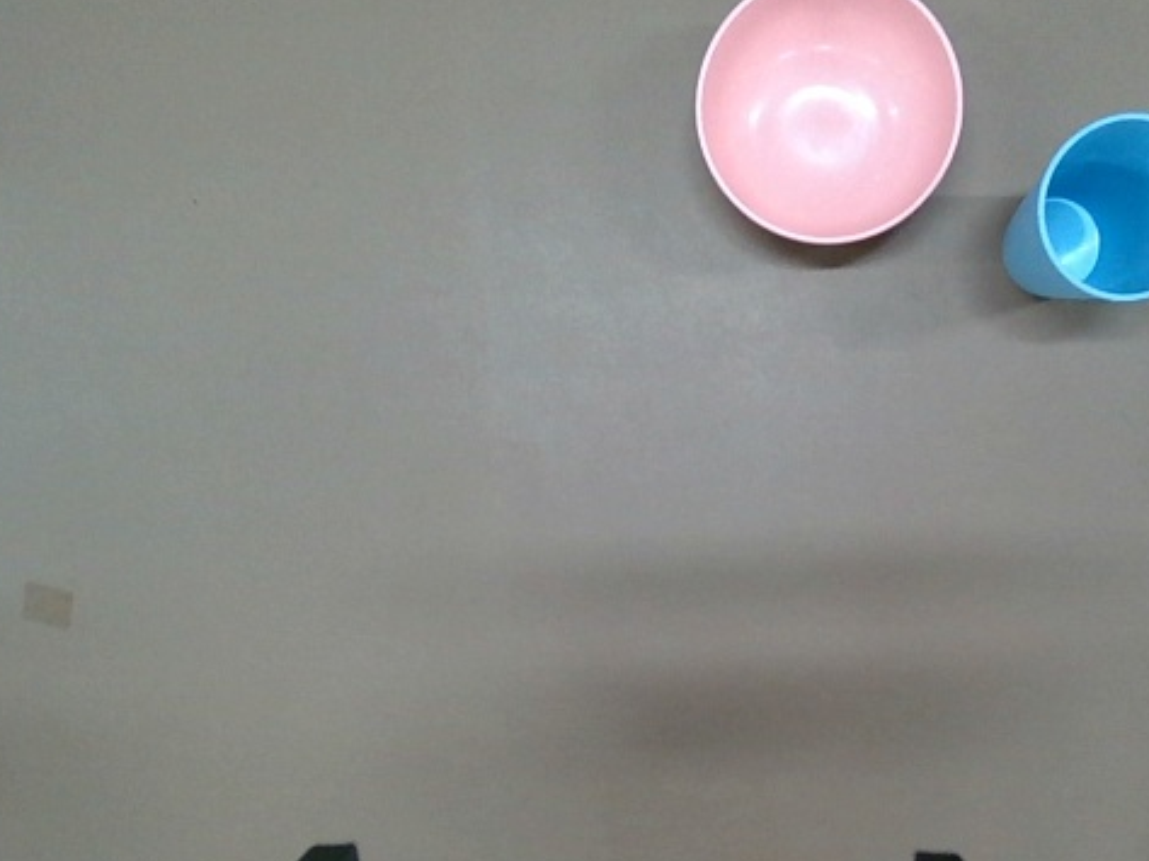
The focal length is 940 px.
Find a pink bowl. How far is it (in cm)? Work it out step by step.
Position in the image: (832, 90)
Edge pixels: (696, 105), (961, 105)
Span in pixels = 961 - 696 = 265 px
Physical span ≈ 13.6 cm
Depth = focal length · physical span / span in pixels = 940 · 13.6 / 265 = 48.2 cm
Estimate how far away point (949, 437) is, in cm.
54.8
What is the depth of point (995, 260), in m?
0.534
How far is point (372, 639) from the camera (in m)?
0.570
